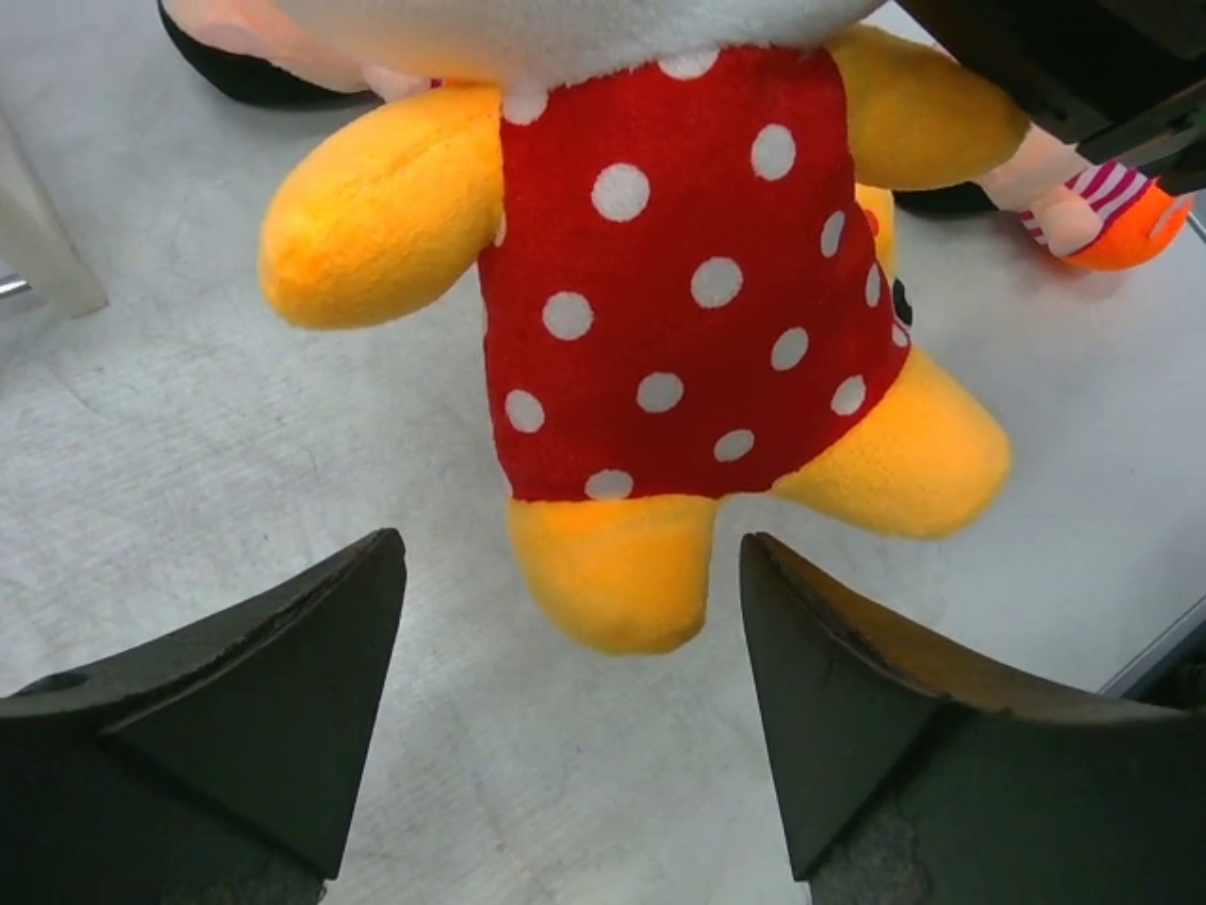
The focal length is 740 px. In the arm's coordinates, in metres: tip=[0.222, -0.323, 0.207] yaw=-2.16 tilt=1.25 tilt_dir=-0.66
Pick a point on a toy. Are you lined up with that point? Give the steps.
Toy: pixel (643, 168)
Spot straight below the gripper: (574, 546)
Error right in the picture ≈ -0.003 m
Error up in the picture ≈ 0.038 m
Picture right, in the arm's axes = (cos(yaw), sin(yaw)) = (cos(-2.16), sin(-2.16)) = (-0.556, -0.831)
Picture up, in the arm's axes = (-sin(yaw), cos(yaw)) = (0.831, -0.556)
Move = error right × picture right + error up × picture up = -0.003 × (-0.556, -0.831) + 0.038 × (0.831, -0.556) = (0.033, -0.019) m
Target = tip + move = (0.222, -0.323) + (0.033, -0.019) = (0.255, -0.342) m
Distance to move = √(0.033² + (-0.019)²) = 0.038 m
Lined up (within 0.02 m)? 0.038 ≥ 0.02, so no
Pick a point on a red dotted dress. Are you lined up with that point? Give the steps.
Red dotted dress: pixel (692, 329)
Spot straight below the gripper: (574, 546)
Error right in the picture ≈ 0.010 m
Error up in the picture ≈ 0.023 m
Picture right, in the arm's axes = (cos(yaw), sin(yaw)) = (cos(-2.16), sin(-2.16)) = (-0.556, -0.831)
Picture up, in the arm's axes = (-sin(yaw), cos(yaw)) = (0.831, -0.556)
Move = error right × picture right + error up × picture up = 0.010 × (-0.556, -0.831) + 0.023 × (0.831, -0.556) = (0.014, -0.021) m
Target = tip + move = (0.222, -0.323) + (0.014, -0.021) = (0.236, -0.344) m
Distance to move = √(0.014² + (-0.021)²) = 0.025 m
Lined up (within 0.02 m)? 0.025 ≥ 0.02, so no
